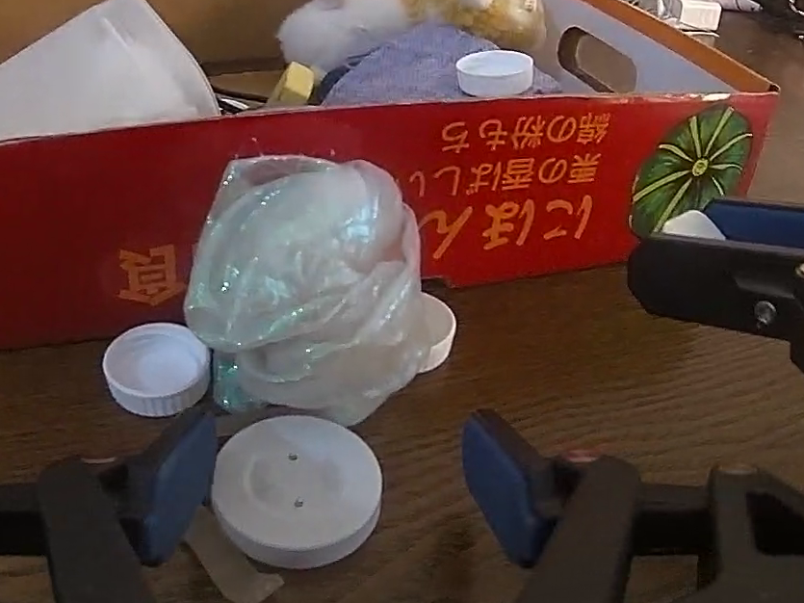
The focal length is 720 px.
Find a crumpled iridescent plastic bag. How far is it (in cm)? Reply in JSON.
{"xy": [307, 291], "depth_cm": 15.8}
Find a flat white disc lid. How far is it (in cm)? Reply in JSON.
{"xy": [298, 503], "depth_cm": 15.7}
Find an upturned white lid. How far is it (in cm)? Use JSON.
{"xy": [155, 368], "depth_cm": 18.9}
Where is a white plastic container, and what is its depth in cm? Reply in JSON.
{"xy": [86, 69], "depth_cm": 20.8}
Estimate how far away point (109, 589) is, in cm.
6.6
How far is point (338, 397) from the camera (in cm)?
16.9
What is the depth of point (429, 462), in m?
0.18
